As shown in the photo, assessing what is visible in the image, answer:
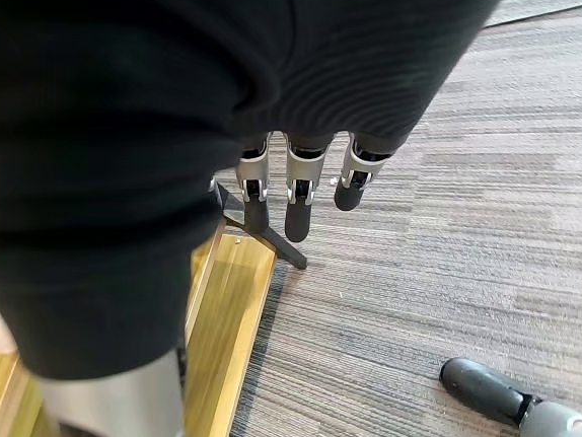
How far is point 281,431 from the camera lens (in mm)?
554

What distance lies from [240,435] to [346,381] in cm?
24.2

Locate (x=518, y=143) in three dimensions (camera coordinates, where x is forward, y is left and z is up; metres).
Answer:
(0.594, -0.414, 0.135)

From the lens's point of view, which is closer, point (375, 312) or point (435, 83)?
point (435, 83)

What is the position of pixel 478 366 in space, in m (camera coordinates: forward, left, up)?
(0.479, -0.291, -0.231)

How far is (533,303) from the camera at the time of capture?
49.2cm

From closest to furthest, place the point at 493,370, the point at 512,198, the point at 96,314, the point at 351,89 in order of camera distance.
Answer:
the point at 96,314 < the point at 351,89 < the point at 493,370 < the point at 512,198

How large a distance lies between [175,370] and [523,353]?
582 mm

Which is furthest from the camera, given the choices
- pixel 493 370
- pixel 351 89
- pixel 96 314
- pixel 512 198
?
pixel 512 198

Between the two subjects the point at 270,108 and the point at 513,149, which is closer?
the point at 270,108

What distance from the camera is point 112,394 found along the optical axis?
0.174ft

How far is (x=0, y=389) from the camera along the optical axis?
228 millimetres

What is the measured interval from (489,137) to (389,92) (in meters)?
0.666

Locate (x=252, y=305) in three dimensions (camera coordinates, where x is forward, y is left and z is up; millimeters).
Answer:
(559, 71, -163)

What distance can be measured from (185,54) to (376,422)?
611 millimetres

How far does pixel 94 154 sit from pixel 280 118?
44 millimetres

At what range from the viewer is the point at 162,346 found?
0.059 metres

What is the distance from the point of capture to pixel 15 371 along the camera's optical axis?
0.752ft

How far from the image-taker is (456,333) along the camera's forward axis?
0.514 meters

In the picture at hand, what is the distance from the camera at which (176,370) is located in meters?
0.065

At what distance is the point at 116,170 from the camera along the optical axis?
4.4cm

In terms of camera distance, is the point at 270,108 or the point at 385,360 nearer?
the point at 270,108

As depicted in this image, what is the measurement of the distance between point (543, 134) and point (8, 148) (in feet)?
2.448
